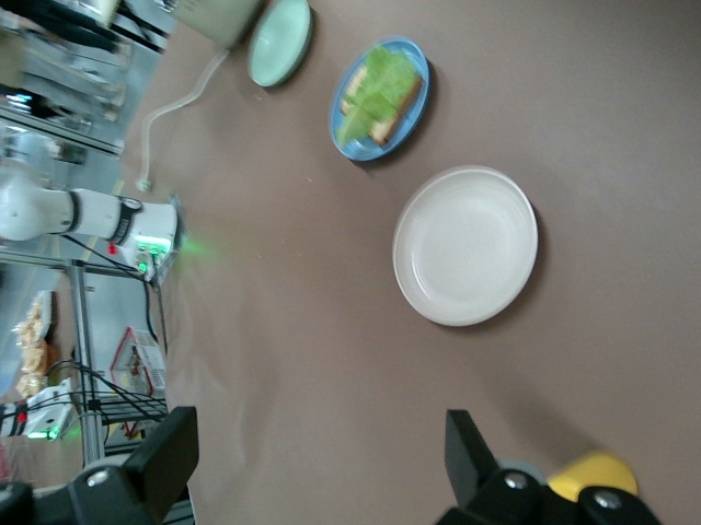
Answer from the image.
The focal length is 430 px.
closest to lens, the plate seen at (377, 98) or the spot at (295, 313): plate seen at (377, 98)
the spot at (330, 158) distance from viewpoint (inches): 30.1
range to the spot at (303, 55) (inches): 34.3
